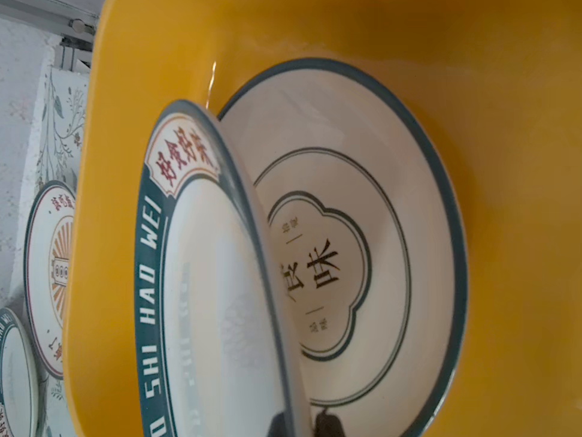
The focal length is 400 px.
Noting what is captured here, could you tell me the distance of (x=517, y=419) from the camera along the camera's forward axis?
0.473 feet

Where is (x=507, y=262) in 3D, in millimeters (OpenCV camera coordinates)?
(80, 15, 145)

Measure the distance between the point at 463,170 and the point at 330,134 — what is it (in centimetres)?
6.0

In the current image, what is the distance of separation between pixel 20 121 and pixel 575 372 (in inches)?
23.52

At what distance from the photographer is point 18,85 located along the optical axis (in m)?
0.500

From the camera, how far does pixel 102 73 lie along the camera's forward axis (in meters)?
0.218

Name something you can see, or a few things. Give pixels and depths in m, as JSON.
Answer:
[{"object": "teal-rimmed white plate", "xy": [211, 325], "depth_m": 0.174}]

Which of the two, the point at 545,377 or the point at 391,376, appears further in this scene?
the point at 391,376

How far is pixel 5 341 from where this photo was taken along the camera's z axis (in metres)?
0.550

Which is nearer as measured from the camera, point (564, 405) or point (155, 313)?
point (564, 405)

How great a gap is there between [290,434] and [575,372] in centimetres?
11.0

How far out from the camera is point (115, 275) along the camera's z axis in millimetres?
256

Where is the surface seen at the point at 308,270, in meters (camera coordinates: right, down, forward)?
(0.009, 0.023, 0.199)

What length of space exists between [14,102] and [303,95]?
47.1 cm

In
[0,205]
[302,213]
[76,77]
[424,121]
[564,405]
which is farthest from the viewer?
[0,205]

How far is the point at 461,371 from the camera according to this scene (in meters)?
0.157

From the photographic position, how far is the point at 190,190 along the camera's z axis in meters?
0.168

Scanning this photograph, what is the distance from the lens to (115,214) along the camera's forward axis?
0.247 m
